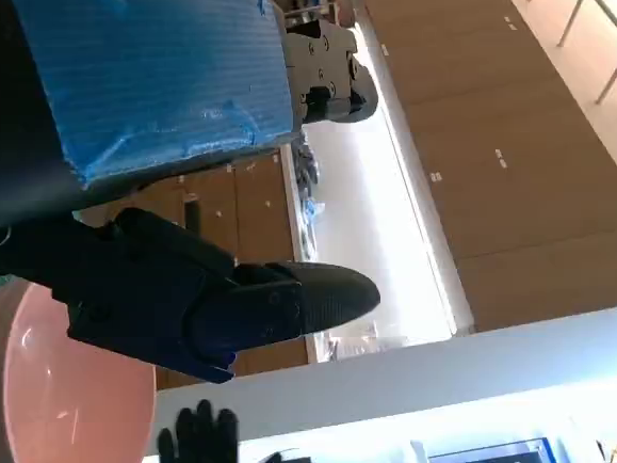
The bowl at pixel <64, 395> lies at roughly 0.3 m from the camera.
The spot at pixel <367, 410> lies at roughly 1.0 m from the camera.
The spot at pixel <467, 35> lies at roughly 2.5 m from the camera.
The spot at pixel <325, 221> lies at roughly 2.4 m from the camera.
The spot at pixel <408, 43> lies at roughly 2.6 m from the camera.
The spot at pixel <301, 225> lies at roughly 2.2 m from the camera.
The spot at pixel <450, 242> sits 1.9 m from the camera.
